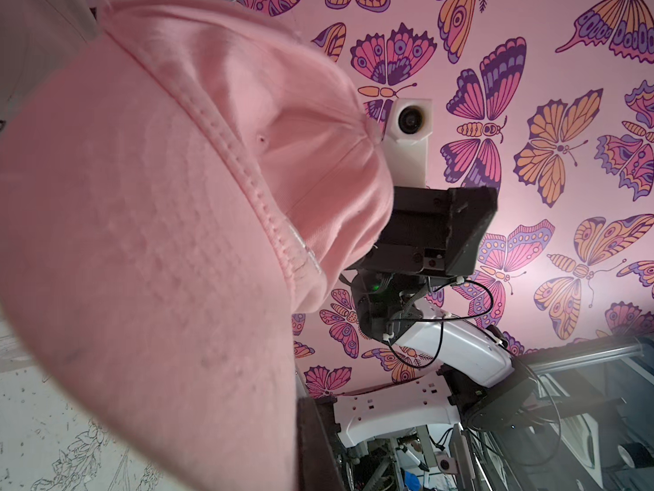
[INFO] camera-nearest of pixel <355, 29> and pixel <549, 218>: pixel <355, 29>
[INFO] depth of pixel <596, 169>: 28.2 inches
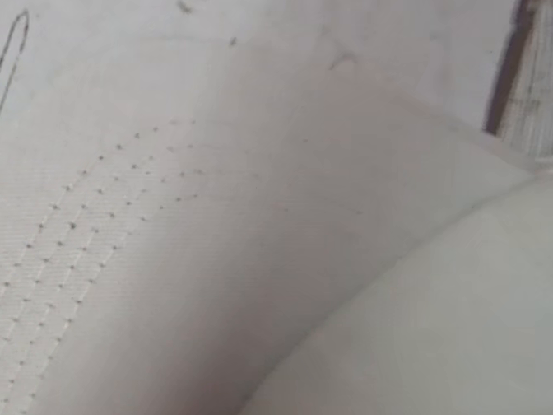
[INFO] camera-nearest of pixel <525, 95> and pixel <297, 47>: pixel <297, 47>
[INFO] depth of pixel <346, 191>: 6.6 inches
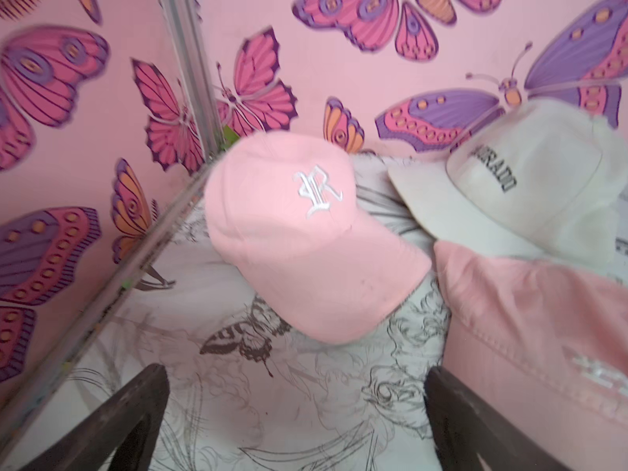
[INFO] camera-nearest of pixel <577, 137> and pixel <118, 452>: pixel <118, 452>
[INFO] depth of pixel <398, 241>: 10.4 inches
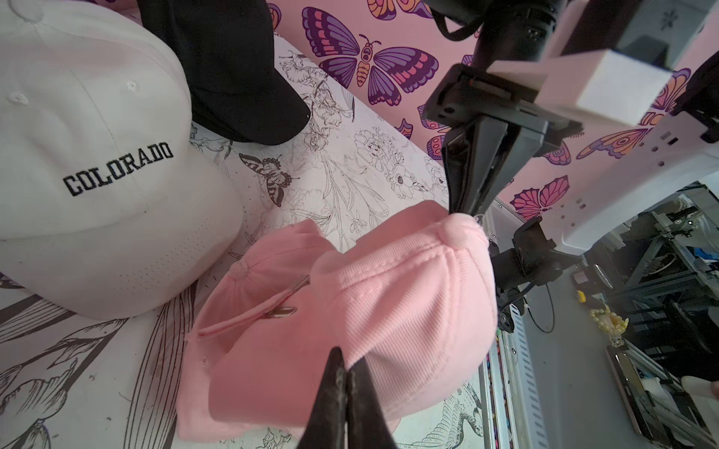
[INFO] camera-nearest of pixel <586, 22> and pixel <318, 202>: pixel <586, 22>
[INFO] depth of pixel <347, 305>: 3.6 inches
